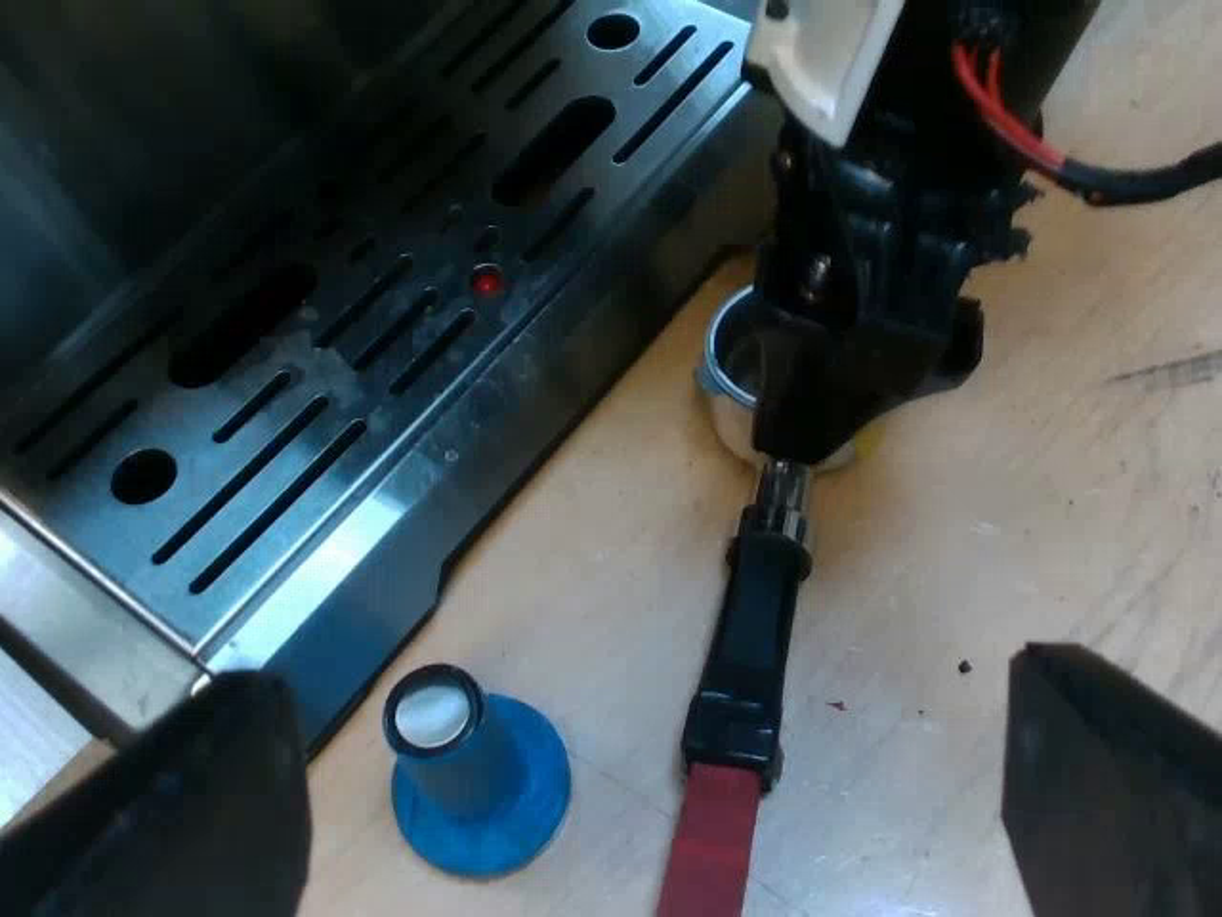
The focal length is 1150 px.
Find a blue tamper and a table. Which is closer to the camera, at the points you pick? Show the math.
Blue tamper: pixel (478, 765), depth ≈ 28.6 cm
Table: pixel (993, 554), depth ≈ 36.3 cm
Compare the depths: 28.6 < 36.3
Closer to the camera: blue tamper
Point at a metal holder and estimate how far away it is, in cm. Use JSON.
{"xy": [755, 631], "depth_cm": 33.0}
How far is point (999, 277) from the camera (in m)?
0.418
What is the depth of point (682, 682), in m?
0.350
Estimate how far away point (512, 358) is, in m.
0.350
